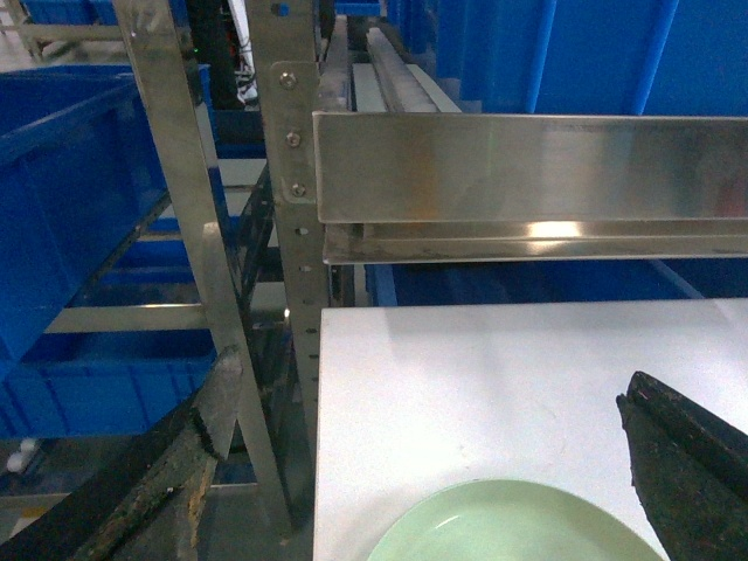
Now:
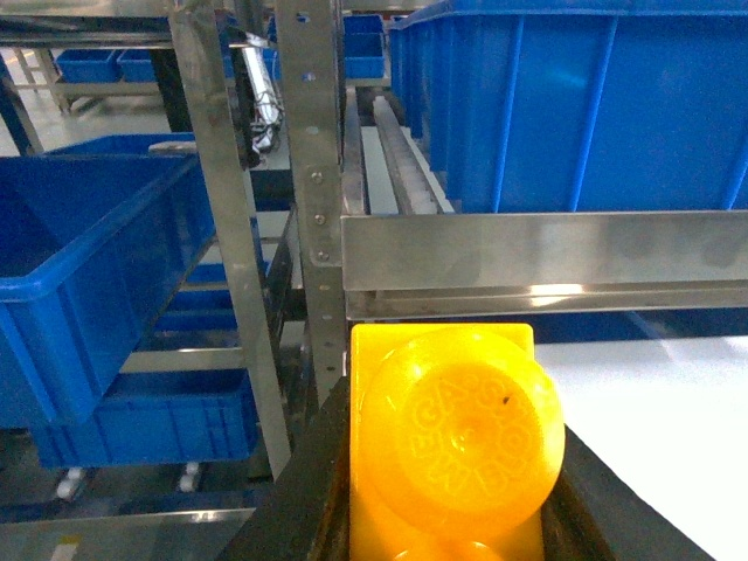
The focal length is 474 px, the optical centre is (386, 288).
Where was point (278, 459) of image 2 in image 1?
[253, 434]
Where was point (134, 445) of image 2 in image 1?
[95, 415]
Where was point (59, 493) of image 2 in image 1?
[9, 467]
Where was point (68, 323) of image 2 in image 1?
out of view
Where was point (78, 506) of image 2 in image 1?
[32, 481]
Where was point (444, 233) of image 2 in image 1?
[459, 141]
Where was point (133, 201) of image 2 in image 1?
[60, 118]
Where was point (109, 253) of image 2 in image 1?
[19, 177]
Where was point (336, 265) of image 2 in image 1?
[315, 201]
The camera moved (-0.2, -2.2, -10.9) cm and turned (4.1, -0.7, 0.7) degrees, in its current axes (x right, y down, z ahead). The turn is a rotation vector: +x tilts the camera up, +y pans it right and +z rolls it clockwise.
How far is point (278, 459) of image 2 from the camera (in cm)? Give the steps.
Match in image 1: (253, 434)
Lens distortion: small
Corrected for the turn = (253, 434) rotated by (-4.1, 0.7, -0.7) degrees = (258, 473)
Disparity in x = 258 − 278 = -20 px
Pixels from centre = 258 − 386 = -128 px
Depth = (focal length × move right − pixels from centre × move ahead) ÷ disparity = (474 × (-0.2) − (-128) × (-10.9)) ÷ (-20) = (-94.8 − 1395.2) ÷ (-20) = -1490 ÷ (-20) = 74.5 cm
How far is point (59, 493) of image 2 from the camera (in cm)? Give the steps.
Match in image 1: (9, 467)
Lens distortion: small
Corrected for the turn = (9, 467) rotated by (-4.1, 0.7, -0.7) degrees = (10, 510)
Disparity in x = 10 − 59 = -49 px
Pixels from centre = 10 − 386 = -376 px
Depth = (focal length × move right − pixels from centre × move ahead) ÷ disparity = (474 × (-0.2) − (-376) × (-10.9)) ÷ (-49) = (-94.8 − 4098.4) ÷ (-49) = -4193.2 ÷ (-49) = 85.6 cm
